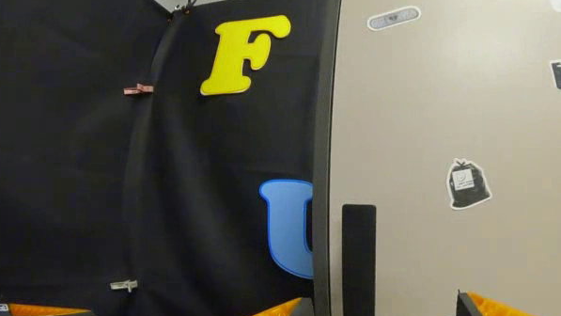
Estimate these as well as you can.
Tell me how far into the scene the black vertical handle near (x=358, y=268) sits, measured from the camera.
=> From the viewpoint of this photo, the black vertical handle near (x=358, y=268) is 24.0 centimeters away.
Along the viewing direction, how far away is the point at (x=345, y=239)?
=> The depth of the point at (x=345, y=239) is 24.9 centimeters.
How much distance lies between the black vertical handle near (x=358, y=268) and the cabinet near (x=490, y=99), point to point?
=> The distance of the black vertical handle near (x=358, y=268) from the cabinet near (x=490, y=99) is about 21.1 centimeters.
The point at (x=243, y=155) vs the point at (x=341, y=255): how much deeper into the scene is the first?
=> The point at (x=243, y=155) sits deeper in the scene than the point at (x=341, y=255), by 62.9 centimeters.
Measure the point at (x=341, y=255) to the point at (x=345, y=239), straight line.
=> distance from the point at (x=341, y=255) to the point at (x=345, y=239) is roughly 1.7 centimeters
What's the camera's distance to the cabinet near (x=490, y=99)?
=> Relative to the camera, the cabinet near (x=490, y=99) sits at a depth of 21.4 centimeters.
How far into the scene is the point at (x=244, y=19), counting from the camera?
=> The depth at the point at (x=244, y=19) is 99.0 centimeters.
The point at (x=174, y=119) further away than the point at (x=362, y=186)?
=> yep
